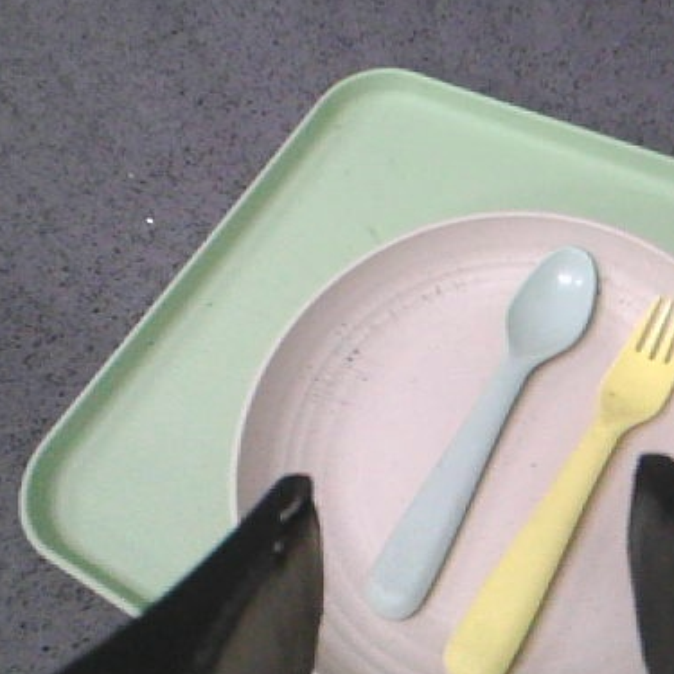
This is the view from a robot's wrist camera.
Is the fork at (570, 498) located on the left relative to the gripper in this image? no
Distance from the end of the fingers to the pale blue spoon at (480, 437), please. No need to be exact. 9 inches, roughly.
remaining end effector advance to the fork at (570, 498)? No need to be exact. Around 7 inches forward.
